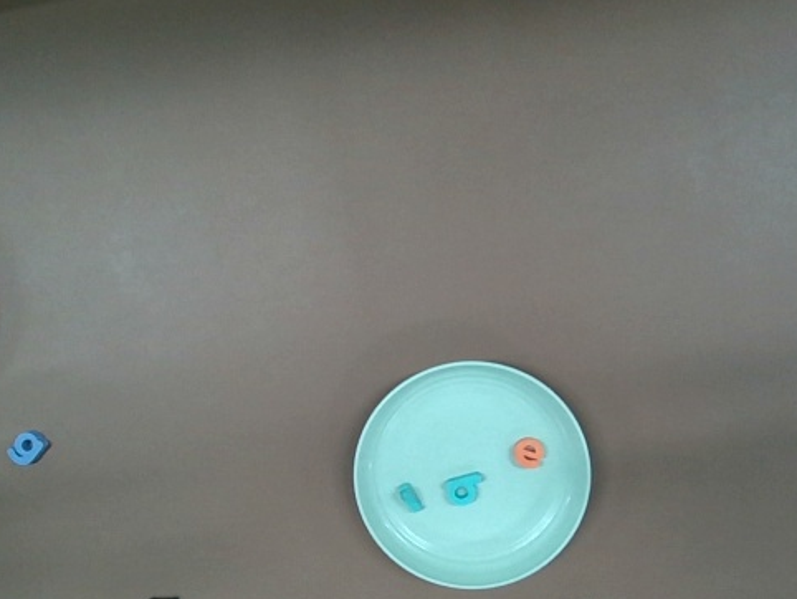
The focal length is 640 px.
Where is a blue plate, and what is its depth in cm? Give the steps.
Position in the image: (472, 512)
Edge pixels: (354, 475), (591, 475)
Apparent size = 591 - 354 = 237 px
Physical size ≈ 19.9 cm
Depth = focal length × physical size / apparent size = 640 × 19.9 / 237 = 53.7 cm
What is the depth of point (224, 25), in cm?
51.7
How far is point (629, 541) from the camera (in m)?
0.560
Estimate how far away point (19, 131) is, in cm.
53.9
